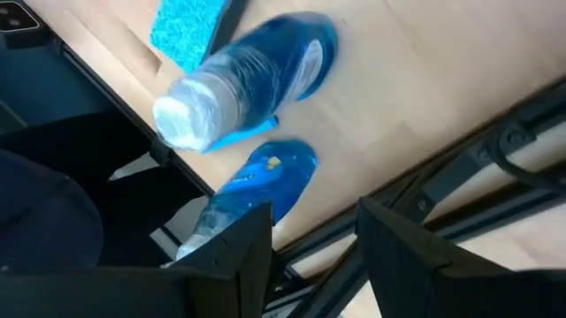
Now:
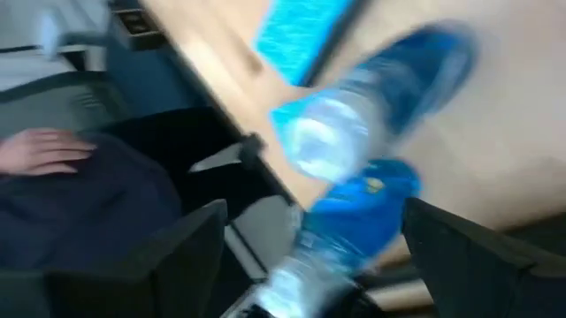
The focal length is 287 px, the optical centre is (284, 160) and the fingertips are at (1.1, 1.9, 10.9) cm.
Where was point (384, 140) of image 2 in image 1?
[238, 111]
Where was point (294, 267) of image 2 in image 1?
[198, 242]
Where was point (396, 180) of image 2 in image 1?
[291, 156]
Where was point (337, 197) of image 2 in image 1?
[241, 178]
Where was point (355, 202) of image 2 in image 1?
[257, 179]
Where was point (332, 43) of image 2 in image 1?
[221, 35]
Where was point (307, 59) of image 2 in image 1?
[200, 52]
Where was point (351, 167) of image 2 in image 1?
[209, 134]
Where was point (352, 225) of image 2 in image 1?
[255, 199]
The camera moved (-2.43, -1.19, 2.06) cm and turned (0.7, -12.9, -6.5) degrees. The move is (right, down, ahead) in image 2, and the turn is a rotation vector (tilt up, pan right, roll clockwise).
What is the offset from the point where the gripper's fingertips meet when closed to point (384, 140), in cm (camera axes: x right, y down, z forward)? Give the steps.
In image 1: (238, 111)
Lens distortion: small
Corrected for the turn = (238, 111) rotated by (-0.7, 12.9, 6.5) degrees = (309, 114)
Shift in x = 309 - 384 = -75 px
Pixels from centre = 309 - 284 = 25 px
Depth = (focal length · move right - pixels from centre · move ahead) / shift = (287 · (-2.43) - 25 · 2.06) / (-75) = (-697.41 - 51.5) / (-75) = -748.91 / (-75) = 10.0 cm
Right of the camera = (x - centre x) · depth / focal length = (384 - 284) · 10.0 / 287 = 3.5 cm
Down from the camera = (y - centre y) · depth / focal length = (140 - 160) · 10.0 / 287 = -0.7 cm
From the fingertips = (right, down, depth) - fingertips = (3.5, -0.7, 10.0) - (1.1, 1.9, 10.9) = (2.4, -2.6, -0.9) cm
If I closed now, would that point be between the fingertips? no
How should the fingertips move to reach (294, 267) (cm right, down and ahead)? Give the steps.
In image 1: (198, 242)
Lens distortion: small
Corrected for the turn = (198, 242) rotated by (-0.7, 12.9, 6.5) degrees = (256, 236)
Shift in x = 256 - 294 = -38 px
Pixels from centre = 256 - 284 = -28 px
Depth = (focal length · move right - pixels from centre · move ahead) / shift = (287 · (-2.43) - (-28) · 2.06) / (-38) = (-697.41 - (-57.68)) / (-38) = -639.73 / (-38) = 16.8 cm
Right of the camera = (x - centre x) · depth / focal length = (294 - 284) · 16.8 / 287 = 0.6 cm
Down from the camera = (y - centre y) · depth / focal length = (267 - 160) · 16.8 / 287 = 6.3 cm
From the fingertips = (right, down, depth) - fingertips = (0.6, 6.3, 16.8) - (1.1, 1.9, 10.9) = (-0.5, 4.4, 5.9) cm
If I closed now, would that point be between the fingertips? no
